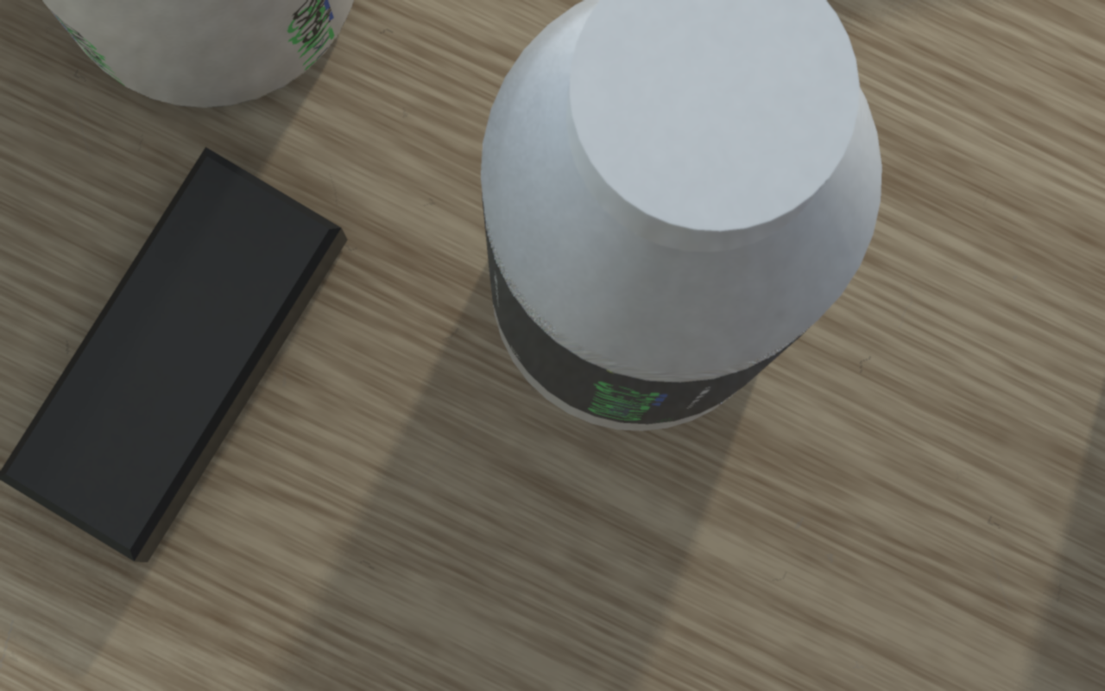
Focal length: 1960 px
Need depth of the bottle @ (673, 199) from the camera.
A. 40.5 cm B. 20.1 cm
B
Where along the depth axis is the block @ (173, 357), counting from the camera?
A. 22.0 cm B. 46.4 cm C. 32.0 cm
C
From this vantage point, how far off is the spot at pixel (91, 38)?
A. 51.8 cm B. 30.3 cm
B
